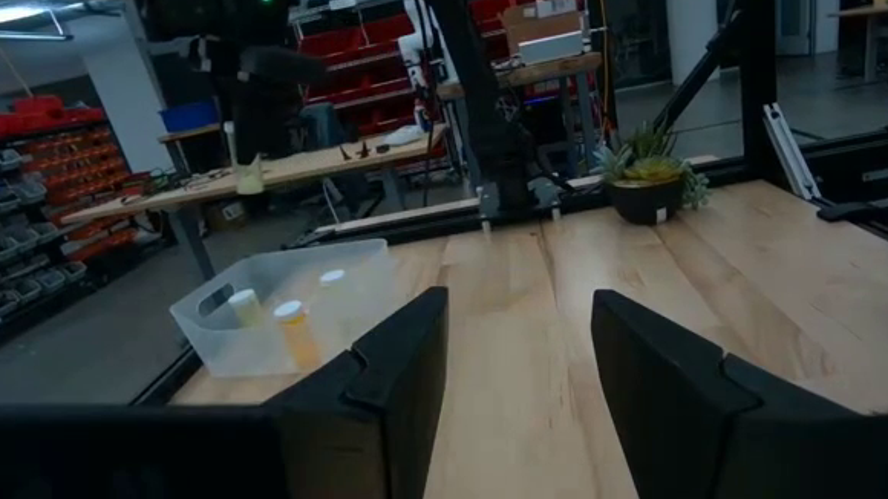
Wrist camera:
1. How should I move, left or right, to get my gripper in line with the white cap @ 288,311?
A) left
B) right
A
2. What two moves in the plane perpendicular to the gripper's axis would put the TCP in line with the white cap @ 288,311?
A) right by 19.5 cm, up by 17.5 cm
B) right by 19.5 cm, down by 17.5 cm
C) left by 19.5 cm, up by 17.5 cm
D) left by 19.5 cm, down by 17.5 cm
D
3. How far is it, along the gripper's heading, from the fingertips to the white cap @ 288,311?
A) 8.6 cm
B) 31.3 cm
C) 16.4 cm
B
